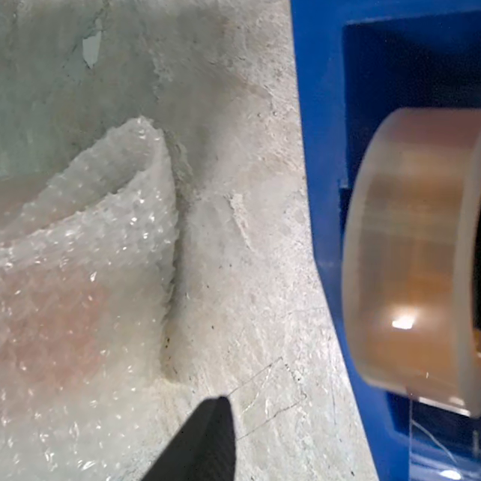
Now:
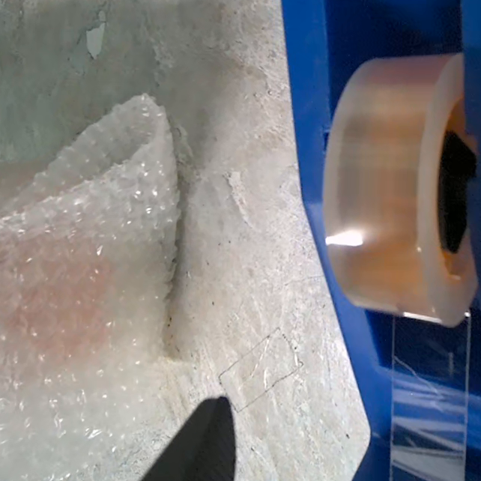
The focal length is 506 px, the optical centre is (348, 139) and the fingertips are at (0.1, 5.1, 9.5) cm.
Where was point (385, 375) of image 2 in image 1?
[401, 442]
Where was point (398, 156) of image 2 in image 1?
[429, 226]
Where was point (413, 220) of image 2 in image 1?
[444, 300]
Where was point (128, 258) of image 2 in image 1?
[124, 282]
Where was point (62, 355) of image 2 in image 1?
[53, 387]
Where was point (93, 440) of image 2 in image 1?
[86, 472]
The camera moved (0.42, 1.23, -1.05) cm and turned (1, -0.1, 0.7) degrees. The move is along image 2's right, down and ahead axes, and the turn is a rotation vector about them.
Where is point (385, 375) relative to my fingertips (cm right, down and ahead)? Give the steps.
Same point in image 1: (401, 442)
Lens distortion: small
Corrected for the turn = (401, 442) rotated by (-1, 0.1, -0.7) degrees = (406, 453)
Parallax in y = 453 - 375 = 78 px
Pixels from centre = 453 - 139 = 314 px
Depth = (focal length · move down - pixels from centre · move ahead) / parallax = (506 · 1.23 - 314 · (-1.05)) / 78 = (622.38 - (-329.7)) / 78 = 952.08 / 78 = 12.2 cm
Right of the camera ≈ 0.9 cm
Down from the camera ≈ 5.3 cm
From the fingertips = (right, down, depth) - fingertips = (0.9, 5.3, 12.2) - (0.1, 5.1, 9.5) = (0.8, 0.2, 2.7) cm
Would the fingertips close on that exact spot? no
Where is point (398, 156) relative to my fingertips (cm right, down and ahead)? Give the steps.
Same point in image 1: (429, 226)
Lens distortion: small
Corrected for the turn = (429, 226) rotated by (-1, 0.1, -0.7) degrees = (431, 234)
Parallax in y = 234 - 156 = 78 px
Pixels from centre = 234 - 139 = 95 px
Depth = (focal length · move down - pixels from centre · move ahead) / parallax = (506 · 1.23 - 95 · (-1.05)) / 78 = (622.38 - (-99.75)) / 78 = 722.13 / 78 = 9.3 cm
Right of the camera = (x - centre x) · depth / focal length = (398 - 348) · 9.3 / 506 = 0.9 cm
Down from the camera = (y - centre y) · depth / focal length = (156 - 139) · 9.3 / 506 = 0.3 cm
From the fingertips = (right, down, depth) - fingertips = (0.9, 0.3, 9.3) - (0.1, 5.1, 9.5) = (0.8, -4.8, -0.2) cm
Would the fingertips close on that exact spot? no
